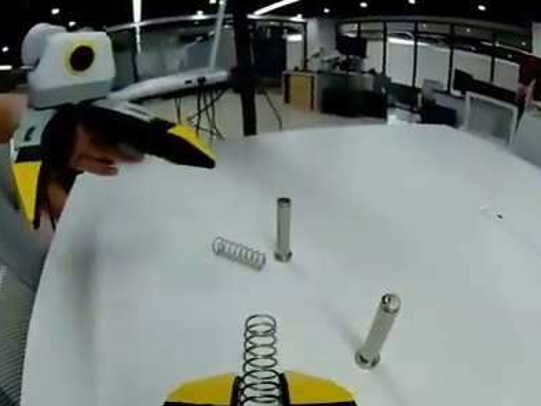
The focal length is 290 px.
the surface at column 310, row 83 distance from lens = 4.99 m
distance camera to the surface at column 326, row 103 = 5.04 m
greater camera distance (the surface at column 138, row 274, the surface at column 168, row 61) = The surface at column 168, row 61
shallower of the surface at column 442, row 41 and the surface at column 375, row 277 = The surface at column 375, row 277
